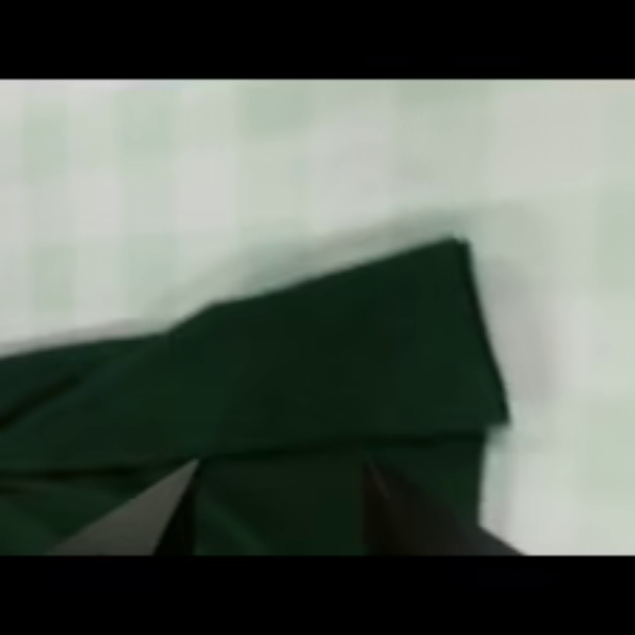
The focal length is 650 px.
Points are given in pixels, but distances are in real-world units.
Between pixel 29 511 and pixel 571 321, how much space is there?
319 mm

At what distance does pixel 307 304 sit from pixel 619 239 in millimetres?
130

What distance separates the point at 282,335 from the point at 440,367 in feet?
0.25

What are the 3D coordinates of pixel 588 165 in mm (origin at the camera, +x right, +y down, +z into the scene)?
(116, -70, 243)

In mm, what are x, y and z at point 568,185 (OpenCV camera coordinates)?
(111, -63, 247)

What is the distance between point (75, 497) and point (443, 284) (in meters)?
0.24

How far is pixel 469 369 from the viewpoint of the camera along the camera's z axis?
0.27 m

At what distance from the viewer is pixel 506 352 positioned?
0.27 metres

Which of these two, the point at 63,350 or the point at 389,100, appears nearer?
the point at 389,100

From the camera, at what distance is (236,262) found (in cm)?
33.0

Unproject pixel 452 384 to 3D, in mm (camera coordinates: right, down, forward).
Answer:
(74, 13, 273)

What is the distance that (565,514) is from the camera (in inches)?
10.25

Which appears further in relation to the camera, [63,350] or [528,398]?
[63,350]

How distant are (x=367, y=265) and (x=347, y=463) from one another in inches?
3.57

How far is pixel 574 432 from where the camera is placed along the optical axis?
256mm

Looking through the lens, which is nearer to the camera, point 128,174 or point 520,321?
point 520,321

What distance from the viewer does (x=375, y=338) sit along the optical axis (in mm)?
287

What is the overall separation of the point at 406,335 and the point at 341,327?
3.1cm

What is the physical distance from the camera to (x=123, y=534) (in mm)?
140

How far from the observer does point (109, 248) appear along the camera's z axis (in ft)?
1.23

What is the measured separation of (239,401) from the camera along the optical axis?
319 millimetres
